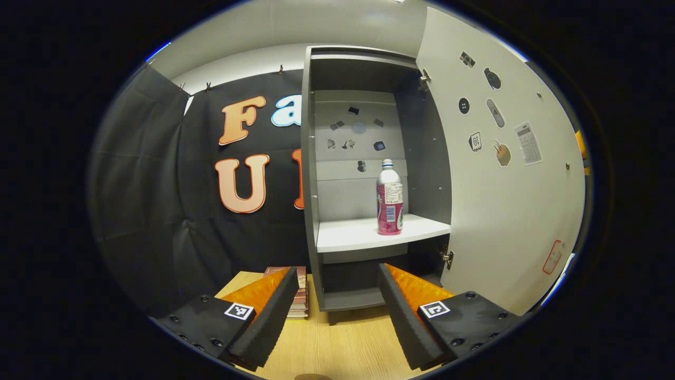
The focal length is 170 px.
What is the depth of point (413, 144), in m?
0.571
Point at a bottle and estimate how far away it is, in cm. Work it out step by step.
Location: (390, 186)
Edge pixels: (376, 197), (402, 196)
Size in the image = sqrt((402 - 376)^2 + (197 - 196)^2) = 26 px
True size ≈ 6.2 cm
Depth = focal length * true size / size in the image = 170 * 6.2 / 26 = 40.5 cm
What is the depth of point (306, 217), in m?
0.328
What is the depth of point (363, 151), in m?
0.653
